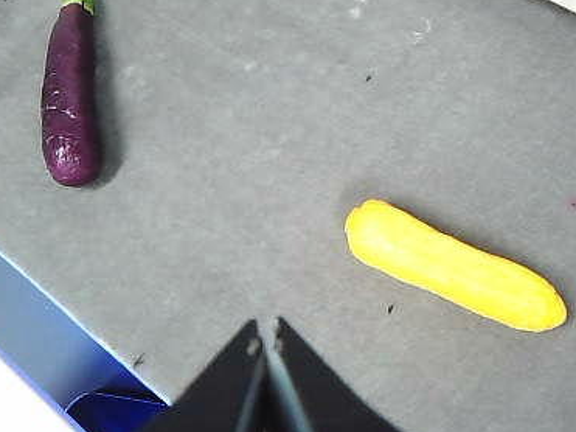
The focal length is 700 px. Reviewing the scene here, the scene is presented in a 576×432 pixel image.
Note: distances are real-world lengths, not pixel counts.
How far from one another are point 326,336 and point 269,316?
0.038 m

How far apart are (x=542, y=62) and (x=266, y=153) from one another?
0.642 ft

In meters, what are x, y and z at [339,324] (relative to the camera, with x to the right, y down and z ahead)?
(0.031, 0.067, 0.434)

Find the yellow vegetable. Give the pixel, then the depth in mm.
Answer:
(455, 264), 402 mm

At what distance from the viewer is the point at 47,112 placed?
0.469 m

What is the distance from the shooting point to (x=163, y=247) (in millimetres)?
464

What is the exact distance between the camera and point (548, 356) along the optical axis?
41.3 centimetres

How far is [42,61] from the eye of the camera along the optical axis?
1.720 ft

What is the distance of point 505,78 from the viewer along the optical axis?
475 millimetres

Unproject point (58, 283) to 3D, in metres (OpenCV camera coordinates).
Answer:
(-0.153, 0.045, 0.463)

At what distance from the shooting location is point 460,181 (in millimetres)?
455

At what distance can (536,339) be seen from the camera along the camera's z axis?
1.367ft

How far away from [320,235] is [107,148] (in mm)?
166

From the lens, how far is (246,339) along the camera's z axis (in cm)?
11.8

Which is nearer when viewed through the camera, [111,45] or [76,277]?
[76,277]

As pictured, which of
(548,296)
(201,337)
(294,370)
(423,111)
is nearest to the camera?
(294,370)

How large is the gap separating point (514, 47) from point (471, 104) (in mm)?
53

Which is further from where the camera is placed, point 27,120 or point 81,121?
point 27,120
